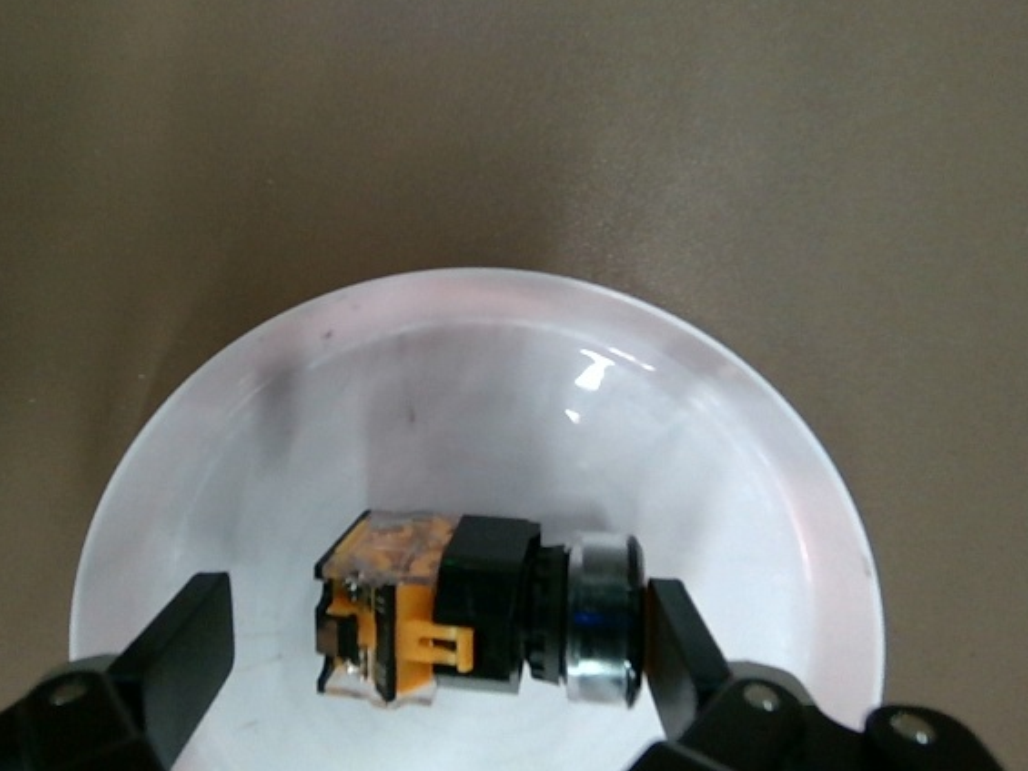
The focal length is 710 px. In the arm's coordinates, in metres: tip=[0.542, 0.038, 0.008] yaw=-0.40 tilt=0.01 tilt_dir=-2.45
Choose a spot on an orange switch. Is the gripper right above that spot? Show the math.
Orange switch: at (479, 611)
Where the gripper would land: (445, 595)
Error right in the picture ≈ 0.008 m
Error up in the picture ≈ 0.007 m, after correcting for the viewing angle (in raw pixels, the point is below the landing spot)
Picture right, in the arm's axes = (cos(yaw), sin(yaw)) = (cos(-0.40), sin(-0.40)) = (0.921, -0.389)
Picture up, in the arm's axes = (-sin(yaw), cos(yaw)) = (0.389, 0.921)
Move = error right × picture right + error up × picture up = 0.008 × (0.921, -0.389) + 0.007 × (0.389, 0.921) = (0.010, 0.003) m
Target = tip + move = (0.542, 0.038) + (0.010, 0.003) = (0.552, 0.041) m
Distance to move = √(0.010² + 0.003²) = 0.010 m
Lined up (within 0.02 m)? 0.010 < 0.02, so yes
